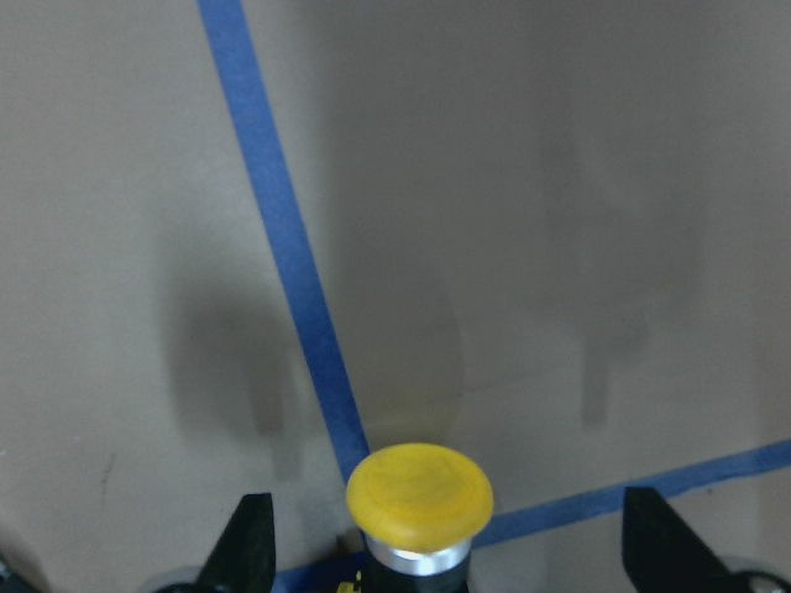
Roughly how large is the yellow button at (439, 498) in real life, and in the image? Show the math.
Real size ~ 3.8 cm
Edges: (346, 498), (492, 498)
Size in pixels = 492 - 346 = 146 px
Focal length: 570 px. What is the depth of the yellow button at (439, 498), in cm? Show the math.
Distance from the camera = focal length * real size / size in pixels = 570 * 3.8 / 146 = 14.8 cm
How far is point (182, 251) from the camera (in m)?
0.15
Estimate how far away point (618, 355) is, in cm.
17.1
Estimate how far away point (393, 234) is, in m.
0.15
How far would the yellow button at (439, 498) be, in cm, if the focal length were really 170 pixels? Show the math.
Distance from the camera = focal length * real size / size in pixels = 170 * 3.8 / 146 = 4.4 cm
